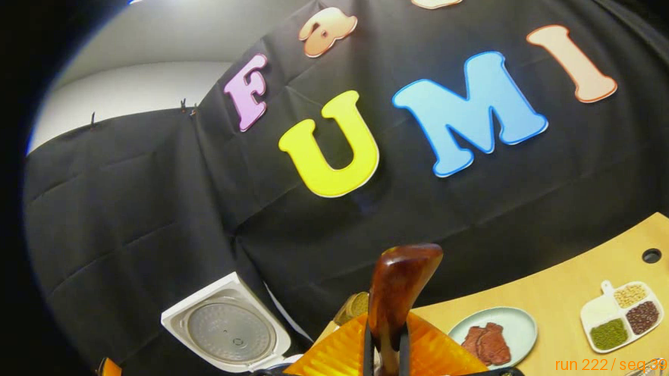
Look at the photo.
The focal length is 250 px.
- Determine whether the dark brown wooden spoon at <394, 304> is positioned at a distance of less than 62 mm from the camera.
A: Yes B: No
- B
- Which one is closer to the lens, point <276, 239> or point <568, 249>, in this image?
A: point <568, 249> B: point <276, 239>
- A
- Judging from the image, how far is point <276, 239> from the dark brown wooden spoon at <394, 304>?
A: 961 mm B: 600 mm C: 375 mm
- A
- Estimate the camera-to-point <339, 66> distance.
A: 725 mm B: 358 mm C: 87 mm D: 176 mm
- A
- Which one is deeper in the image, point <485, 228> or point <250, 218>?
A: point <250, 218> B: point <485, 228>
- A
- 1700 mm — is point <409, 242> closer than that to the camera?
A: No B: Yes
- B
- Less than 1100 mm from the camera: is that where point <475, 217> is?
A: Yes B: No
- A
